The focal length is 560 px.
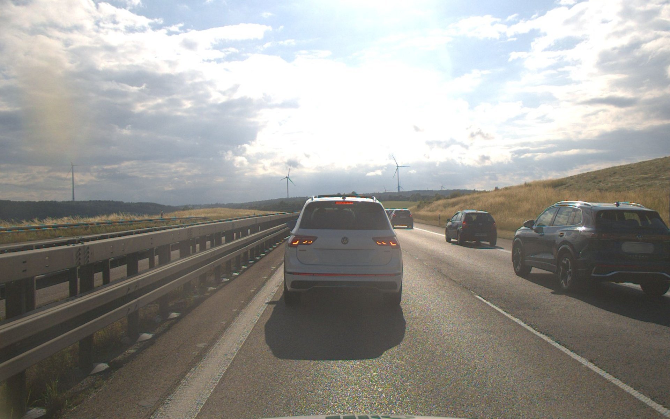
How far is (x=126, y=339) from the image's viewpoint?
6.91 metres

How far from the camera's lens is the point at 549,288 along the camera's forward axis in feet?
35.4

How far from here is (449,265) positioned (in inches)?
589

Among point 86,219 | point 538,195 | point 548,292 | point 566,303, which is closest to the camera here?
point 566,303

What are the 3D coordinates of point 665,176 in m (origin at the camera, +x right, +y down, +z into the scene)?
(34.68, -3.04, 60.15)

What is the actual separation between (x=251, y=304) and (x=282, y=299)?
25.2 inches

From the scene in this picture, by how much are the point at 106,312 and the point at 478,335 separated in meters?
4.12

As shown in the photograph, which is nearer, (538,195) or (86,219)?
(86,219)

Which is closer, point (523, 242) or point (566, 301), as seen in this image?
point (566, 301)

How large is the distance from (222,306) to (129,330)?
150cm

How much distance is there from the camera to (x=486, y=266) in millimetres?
14538

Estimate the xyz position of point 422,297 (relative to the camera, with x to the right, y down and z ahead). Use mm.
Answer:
(1392, 1471, 9515)

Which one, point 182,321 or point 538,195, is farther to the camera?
point 538,195

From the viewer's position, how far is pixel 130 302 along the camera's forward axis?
566cm

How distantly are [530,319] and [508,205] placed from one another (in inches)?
2246

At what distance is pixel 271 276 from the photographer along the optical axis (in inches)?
484

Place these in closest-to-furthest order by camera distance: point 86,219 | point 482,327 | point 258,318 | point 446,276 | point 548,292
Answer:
point 482,327 → point 258,318 → point 548,292 → point 446,276 → point 86,219

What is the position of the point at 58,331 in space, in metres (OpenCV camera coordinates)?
(-2.14, 0.90, 4.28)

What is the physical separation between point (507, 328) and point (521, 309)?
1.41 m

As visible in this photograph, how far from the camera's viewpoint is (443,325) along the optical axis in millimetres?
7489

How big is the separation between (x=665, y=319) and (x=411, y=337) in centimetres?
397

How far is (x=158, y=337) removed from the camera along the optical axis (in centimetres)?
708

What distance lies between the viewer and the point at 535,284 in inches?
443
